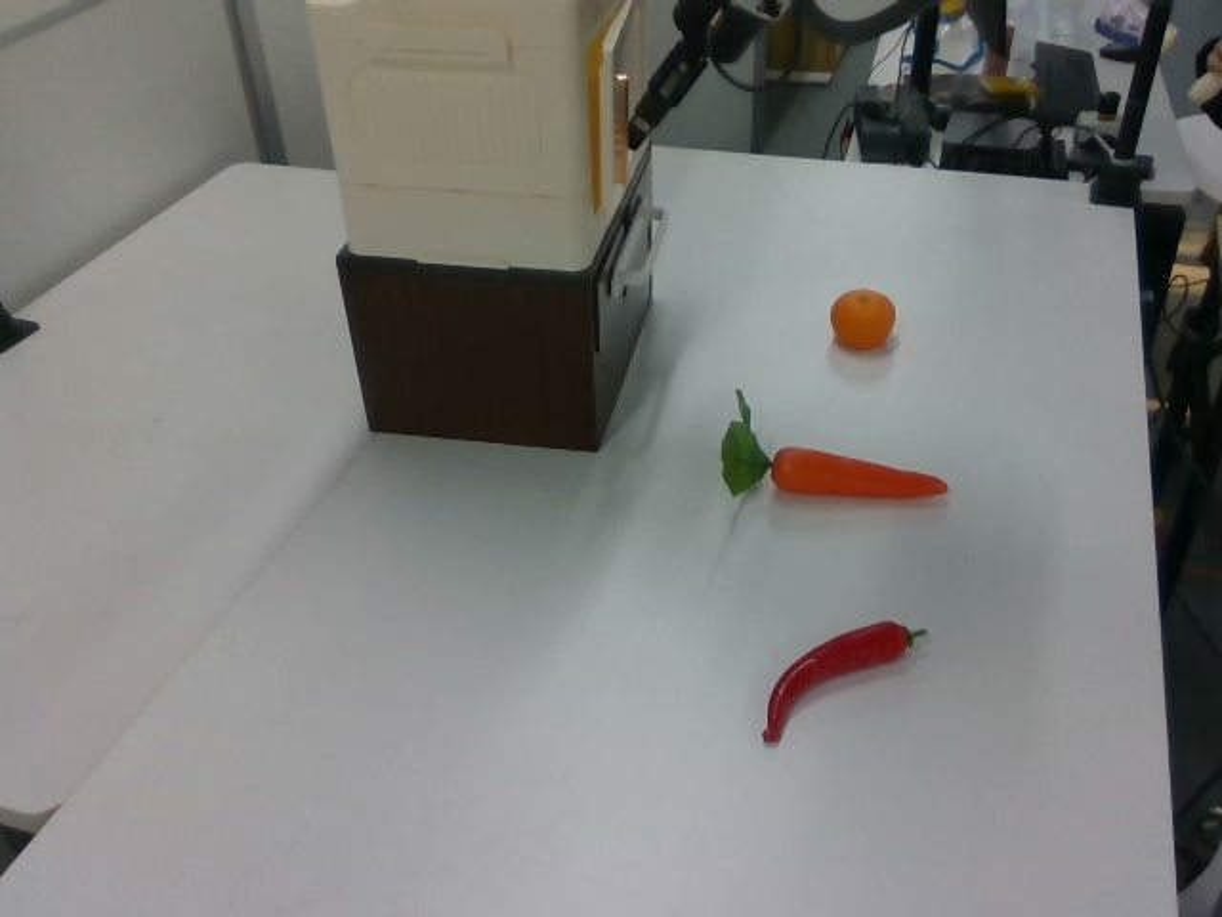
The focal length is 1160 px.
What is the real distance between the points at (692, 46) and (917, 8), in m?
0.229
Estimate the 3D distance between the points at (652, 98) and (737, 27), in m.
0.097
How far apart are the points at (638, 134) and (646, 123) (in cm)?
1.4
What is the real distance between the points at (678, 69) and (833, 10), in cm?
19.9
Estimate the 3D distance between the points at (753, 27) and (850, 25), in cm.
15.8
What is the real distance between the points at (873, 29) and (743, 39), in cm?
17.4
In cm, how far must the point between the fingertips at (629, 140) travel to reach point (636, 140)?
1.8
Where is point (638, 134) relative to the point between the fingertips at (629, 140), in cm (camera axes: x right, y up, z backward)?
0.9, 0.0, 2.0
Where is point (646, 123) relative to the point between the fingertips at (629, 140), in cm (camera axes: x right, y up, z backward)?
1.6, 0.8, 3.0
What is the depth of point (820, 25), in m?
0.900
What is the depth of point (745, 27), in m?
1.017
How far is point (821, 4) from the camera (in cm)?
87.8
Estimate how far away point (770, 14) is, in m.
1.005
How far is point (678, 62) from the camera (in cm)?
104.0
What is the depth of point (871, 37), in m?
0.889
